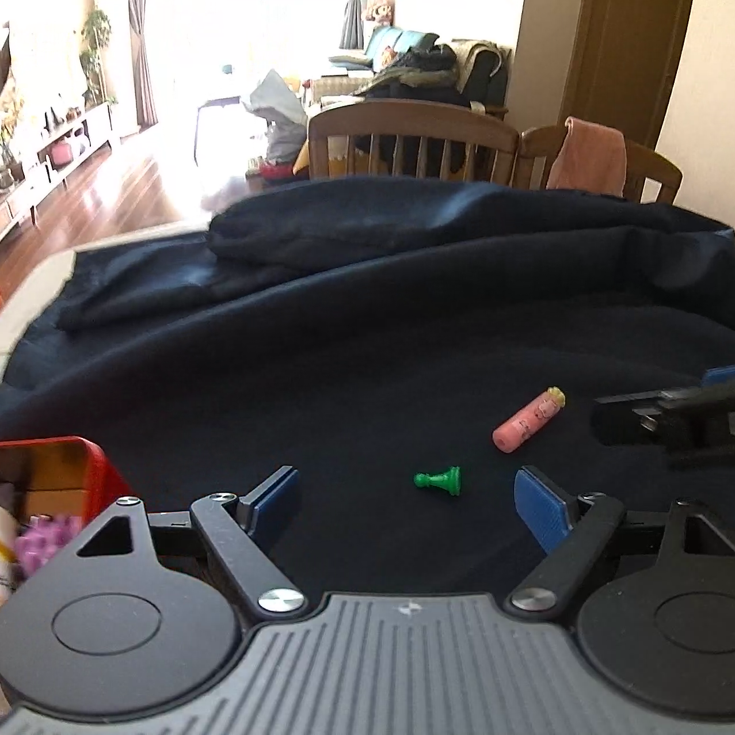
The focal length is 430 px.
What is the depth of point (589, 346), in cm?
31.6
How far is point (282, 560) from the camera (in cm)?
20.1
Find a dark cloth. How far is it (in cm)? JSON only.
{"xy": [385, 331], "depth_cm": 29.3}
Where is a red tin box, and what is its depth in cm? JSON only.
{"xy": [50, 470], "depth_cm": 17.7}
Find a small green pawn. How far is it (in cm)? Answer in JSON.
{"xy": [440, 480], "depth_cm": 23.1}
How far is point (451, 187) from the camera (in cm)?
40.8
